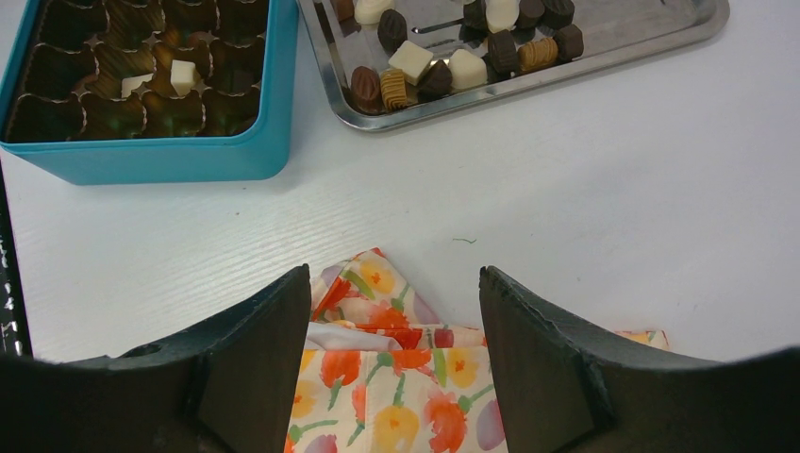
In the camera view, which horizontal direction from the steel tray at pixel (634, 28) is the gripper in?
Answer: Left.
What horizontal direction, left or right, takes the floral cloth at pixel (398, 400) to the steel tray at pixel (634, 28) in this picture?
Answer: Right.
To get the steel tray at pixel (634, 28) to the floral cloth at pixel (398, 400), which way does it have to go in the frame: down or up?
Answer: Down.
